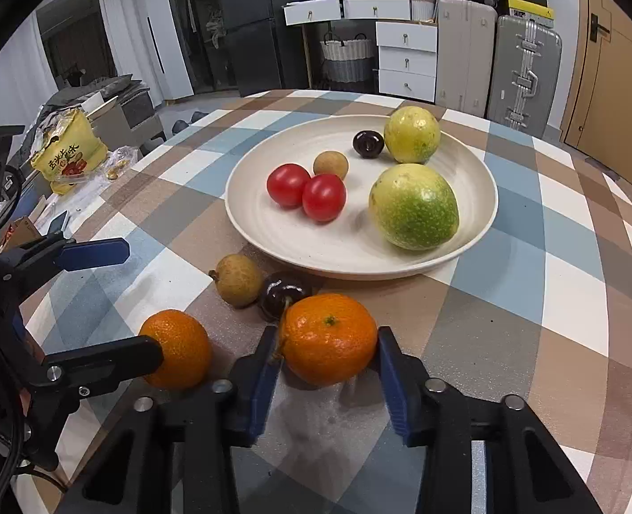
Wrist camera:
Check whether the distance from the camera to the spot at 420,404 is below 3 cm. no
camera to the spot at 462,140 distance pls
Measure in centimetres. ~28.5 cm
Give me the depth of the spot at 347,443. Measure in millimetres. ~112 mm
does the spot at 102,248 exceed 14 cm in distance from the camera yes
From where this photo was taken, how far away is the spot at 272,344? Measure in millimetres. ~104 mm
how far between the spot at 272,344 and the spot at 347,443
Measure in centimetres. ~6.7 cm
